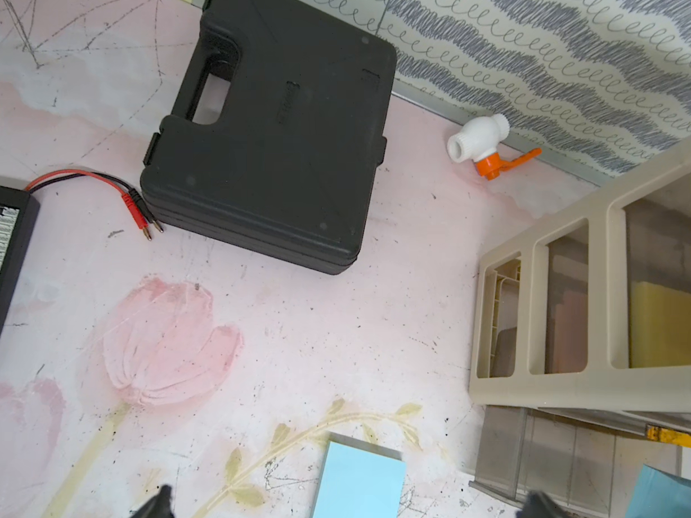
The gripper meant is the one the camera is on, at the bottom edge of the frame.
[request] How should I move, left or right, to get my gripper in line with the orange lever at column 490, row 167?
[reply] right
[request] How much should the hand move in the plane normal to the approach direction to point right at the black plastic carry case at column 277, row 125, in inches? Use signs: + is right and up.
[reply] -2.4, 2.6
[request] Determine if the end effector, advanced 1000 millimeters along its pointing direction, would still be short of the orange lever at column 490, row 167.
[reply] No.
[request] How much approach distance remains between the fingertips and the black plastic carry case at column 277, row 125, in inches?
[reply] 11.8
